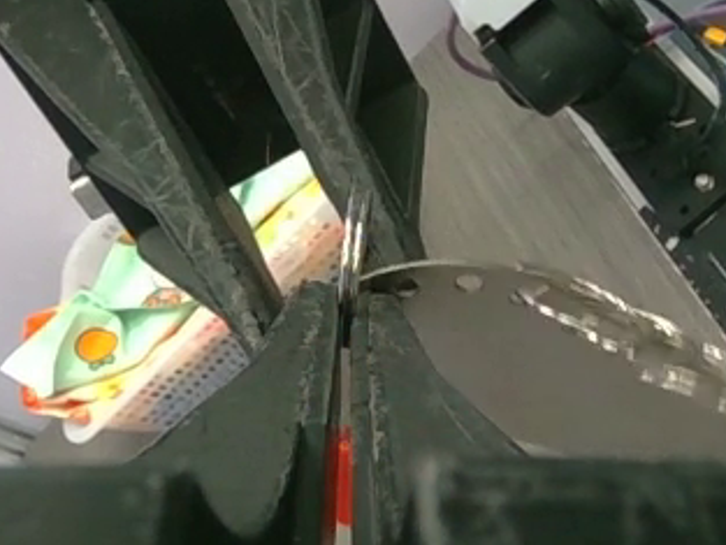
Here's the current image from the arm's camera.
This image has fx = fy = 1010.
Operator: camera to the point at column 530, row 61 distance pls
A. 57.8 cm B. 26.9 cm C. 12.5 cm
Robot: A
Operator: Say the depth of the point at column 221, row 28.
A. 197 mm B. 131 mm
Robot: A
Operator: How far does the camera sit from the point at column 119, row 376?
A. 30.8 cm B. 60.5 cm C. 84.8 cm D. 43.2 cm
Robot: C
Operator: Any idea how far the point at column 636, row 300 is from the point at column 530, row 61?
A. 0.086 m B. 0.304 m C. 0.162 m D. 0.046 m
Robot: C
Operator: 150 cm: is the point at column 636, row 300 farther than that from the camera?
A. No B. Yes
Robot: A
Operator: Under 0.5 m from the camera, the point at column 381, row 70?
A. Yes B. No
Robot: A
